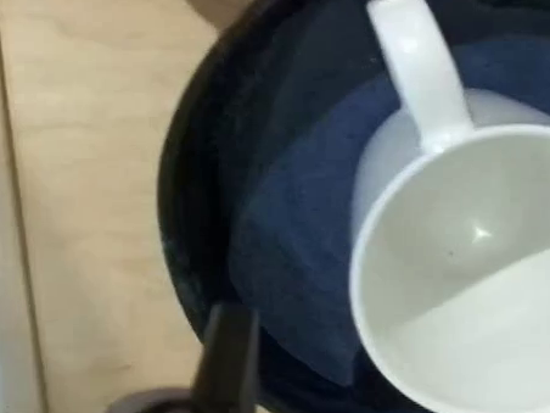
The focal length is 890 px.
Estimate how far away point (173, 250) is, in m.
0.299
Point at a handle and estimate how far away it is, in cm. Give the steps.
Position in the image: (419, 57)
Endpoints: (392, 78), (451, 56)
Span in pixels = √((451 - 392)² + (78 - 56)²) = 63 px
Real span ≈ 1.8 cm
Distance from the camera = focal length · real span / span in pixels = 890 · 1.8 / 63 = 25.4 cm
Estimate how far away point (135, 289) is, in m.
0.379
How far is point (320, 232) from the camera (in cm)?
35.7
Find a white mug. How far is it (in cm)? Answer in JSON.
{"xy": [510, 228], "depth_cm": 33.2}
